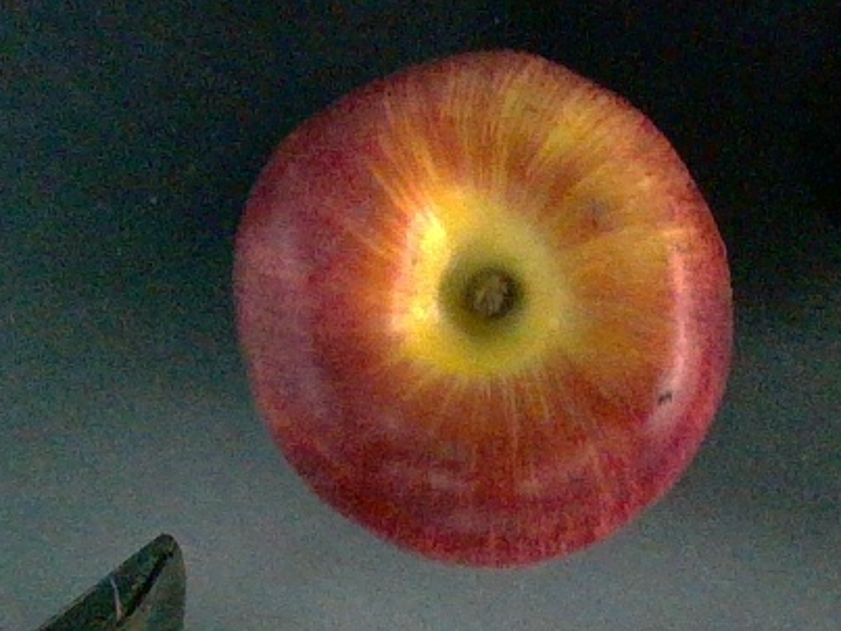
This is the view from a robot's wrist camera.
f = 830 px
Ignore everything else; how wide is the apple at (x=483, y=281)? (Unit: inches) 2.7
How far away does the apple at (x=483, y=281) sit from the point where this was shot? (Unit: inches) 4.4
